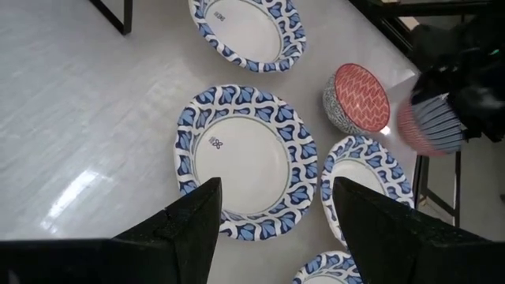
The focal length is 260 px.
**Going by the picture from the wrist, should the gripper shift up or shift down to point at the blue-and-white bowl at column 251, row 28? Reply in plain English.**
Up, as the camera sees it.

**How should I move, left or right, to get my gripper in line with the blue-and-white bowl at column 251, row 28? Reply in plain English.**
Left, that's it.

**Going 200 millimetres along the direction the fingers point: short of the blue-and-white bowl at column 251, row 28 still? (Y/N)**
Y

